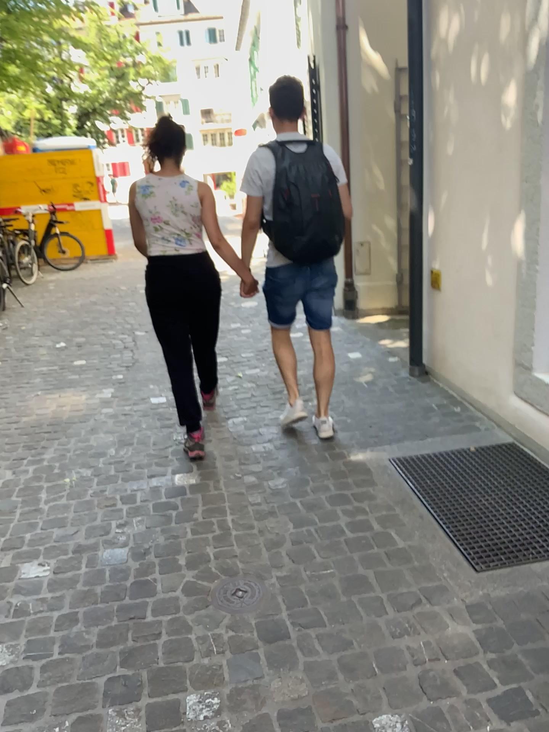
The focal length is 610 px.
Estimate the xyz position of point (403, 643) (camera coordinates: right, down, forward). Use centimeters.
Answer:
(38, 84, 185)

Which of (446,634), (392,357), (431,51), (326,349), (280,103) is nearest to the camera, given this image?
(446,634)

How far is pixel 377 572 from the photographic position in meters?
2.18

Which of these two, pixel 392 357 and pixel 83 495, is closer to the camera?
pixel 83 495

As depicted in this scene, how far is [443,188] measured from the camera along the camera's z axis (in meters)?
3.56

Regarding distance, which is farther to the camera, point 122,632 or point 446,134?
point 446,134

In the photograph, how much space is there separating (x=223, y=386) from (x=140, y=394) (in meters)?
0.57

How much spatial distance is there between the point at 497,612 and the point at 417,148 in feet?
9.05

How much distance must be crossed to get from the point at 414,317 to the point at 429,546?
6.68 feet

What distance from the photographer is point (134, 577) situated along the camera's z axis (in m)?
2.21

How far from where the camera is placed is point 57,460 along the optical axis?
3201 mm

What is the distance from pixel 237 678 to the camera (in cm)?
176

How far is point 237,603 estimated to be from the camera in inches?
81.3

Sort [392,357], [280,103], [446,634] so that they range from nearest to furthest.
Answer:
[446,634] → [280,103] → [392,357]

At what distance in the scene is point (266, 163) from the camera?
2863 mm

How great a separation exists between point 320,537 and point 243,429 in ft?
3.99

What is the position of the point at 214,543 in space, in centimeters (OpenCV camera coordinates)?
(-24, 70, 241)

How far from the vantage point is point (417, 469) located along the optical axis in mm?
2885

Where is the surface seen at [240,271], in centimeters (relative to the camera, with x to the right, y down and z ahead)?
(-17, -45, 300)

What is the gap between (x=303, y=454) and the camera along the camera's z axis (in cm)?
315

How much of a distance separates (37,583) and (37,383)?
98.7 inches

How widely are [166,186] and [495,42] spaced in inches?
65.7

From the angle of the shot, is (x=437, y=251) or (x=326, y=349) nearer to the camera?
(x=326, y=349)
